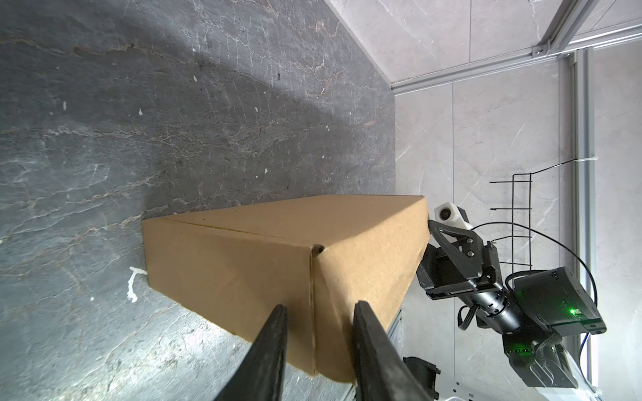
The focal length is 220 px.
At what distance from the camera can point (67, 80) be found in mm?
141

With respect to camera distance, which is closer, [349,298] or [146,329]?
[349,298]

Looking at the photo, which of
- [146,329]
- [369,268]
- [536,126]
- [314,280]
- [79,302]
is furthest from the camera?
[536,126]

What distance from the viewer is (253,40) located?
0.870 ft

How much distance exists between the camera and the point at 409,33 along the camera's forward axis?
551 mm

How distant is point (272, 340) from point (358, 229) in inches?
2.42

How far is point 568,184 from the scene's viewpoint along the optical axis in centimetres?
60.9

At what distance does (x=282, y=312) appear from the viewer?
0.294 ft

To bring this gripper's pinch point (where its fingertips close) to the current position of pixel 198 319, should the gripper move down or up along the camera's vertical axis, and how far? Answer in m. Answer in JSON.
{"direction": "down", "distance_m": 0.062}

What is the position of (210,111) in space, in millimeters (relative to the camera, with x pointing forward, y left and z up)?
(220, 108, 73)

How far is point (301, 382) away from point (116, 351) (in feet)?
0.890

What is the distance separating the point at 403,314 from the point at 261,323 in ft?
2.955

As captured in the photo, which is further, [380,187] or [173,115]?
[380,187]

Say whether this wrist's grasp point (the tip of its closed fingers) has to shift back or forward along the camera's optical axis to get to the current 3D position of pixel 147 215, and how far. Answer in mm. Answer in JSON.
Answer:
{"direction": "forward", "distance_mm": 82}

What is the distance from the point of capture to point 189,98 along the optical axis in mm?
203

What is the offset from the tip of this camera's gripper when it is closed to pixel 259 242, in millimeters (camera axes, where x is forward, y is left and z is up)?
(4, 26, 30)

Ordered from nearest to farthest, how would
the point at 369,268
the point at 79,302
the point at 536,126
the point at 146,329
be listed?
1. the point at 369,268
2. the point at 79,302
3. the point at 146,329
4. the point at 536,126

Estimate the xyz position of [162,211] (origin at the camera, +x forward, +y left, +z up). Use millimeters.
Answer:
(185, 130, -16)

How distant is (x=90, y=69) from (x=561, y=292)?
1.660ft

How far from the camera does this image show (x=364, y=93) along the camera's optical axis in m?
0.557

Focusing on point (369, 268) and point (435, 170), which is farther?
point (435, 170)

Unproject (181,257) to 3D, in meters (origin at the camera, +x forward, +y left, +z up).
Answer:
(0.141, 0.087, -0.039)

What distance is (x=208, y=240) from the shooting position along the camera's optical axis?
0.400 ft

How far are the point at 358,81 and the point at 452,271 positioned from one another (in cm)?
41.2

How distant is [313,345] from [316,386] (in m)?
0.384

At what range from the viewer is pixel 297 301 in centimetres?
8.8

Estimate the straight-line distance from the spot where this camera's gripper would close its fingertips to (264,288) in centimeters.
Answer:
2.6
